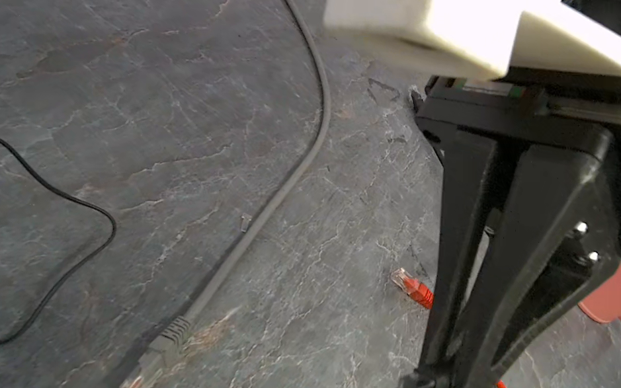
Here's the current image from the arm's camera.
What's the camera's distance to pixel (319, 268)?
approx. 12.9 in
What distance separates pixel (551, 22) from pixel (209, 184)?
approx. 10.5 in
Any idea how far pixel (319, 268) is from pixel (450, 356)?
approx. 7.7 in
